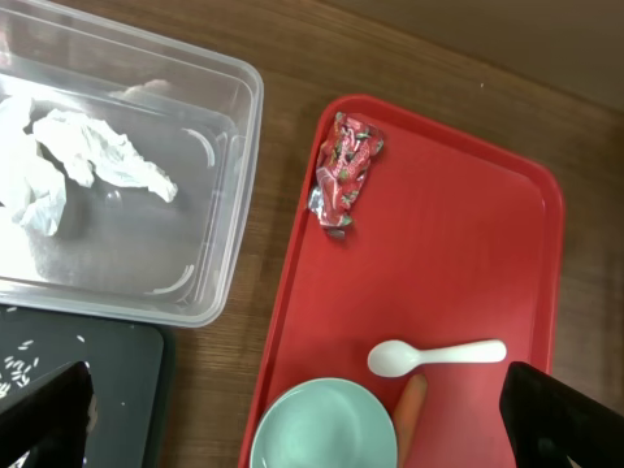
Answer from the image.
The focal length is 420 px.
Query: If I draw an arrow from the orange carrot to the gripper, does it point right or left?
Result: left
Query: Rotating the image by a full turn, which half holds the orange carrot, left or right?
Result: right
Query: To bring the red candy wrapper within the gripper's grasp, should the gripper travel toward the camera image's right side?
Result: yes
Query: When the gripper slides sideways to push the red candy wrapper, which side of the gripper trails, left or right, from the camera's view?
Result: left
